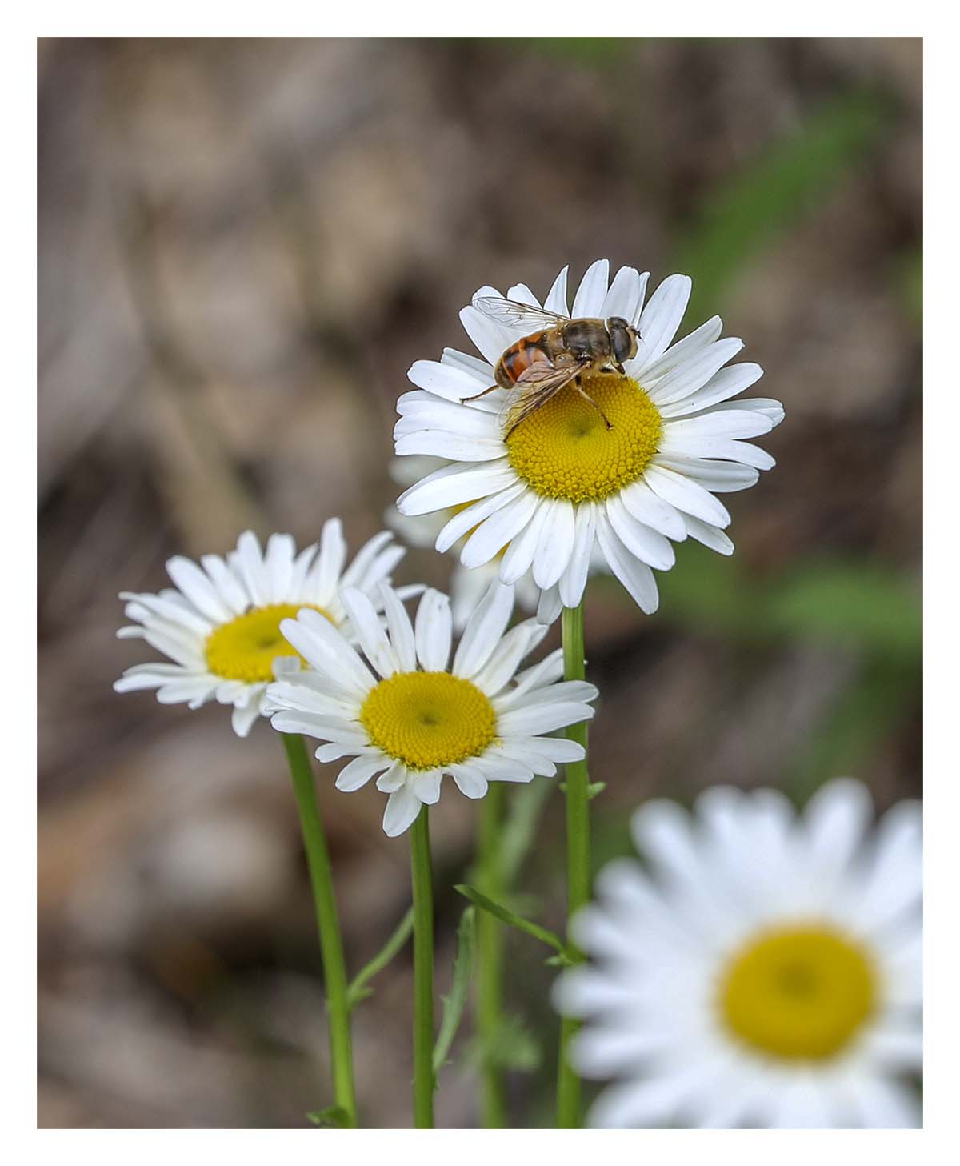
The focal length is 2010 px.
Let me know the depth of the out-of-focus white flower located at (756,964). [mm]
230 millimetres
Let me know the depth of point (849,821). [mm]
234 millimetres
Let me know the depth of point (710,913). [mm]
230 millimetres
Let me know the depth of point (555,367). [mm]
237 millimetres
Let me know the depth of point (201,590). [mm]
259 millimetres
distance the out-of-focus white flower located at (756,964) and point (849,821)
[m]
0.020 metres
